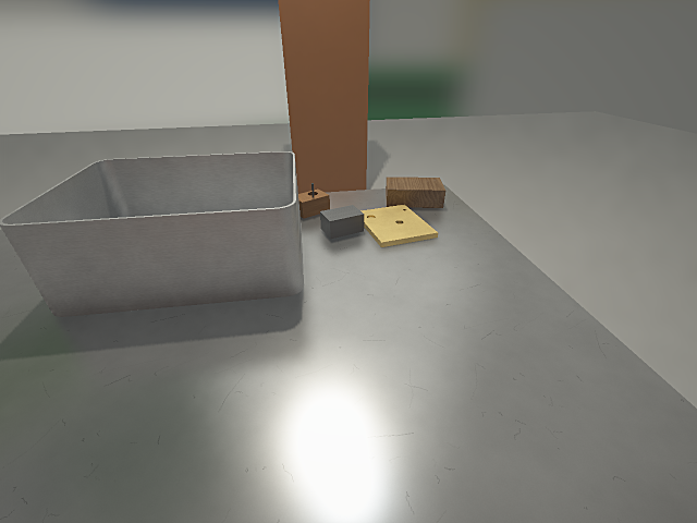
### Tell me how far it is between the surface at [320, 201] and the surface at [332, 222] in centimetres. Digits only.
10.7

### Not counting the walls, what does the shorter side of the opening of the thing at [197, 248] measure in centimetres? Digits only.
24.1

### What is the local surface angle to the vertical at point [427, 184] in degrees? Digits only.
89

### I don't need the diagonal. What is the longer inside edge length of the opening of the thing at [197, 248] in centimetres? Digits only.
31.1

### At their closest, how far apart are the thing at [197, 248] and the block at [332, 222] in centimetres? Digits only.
3.5

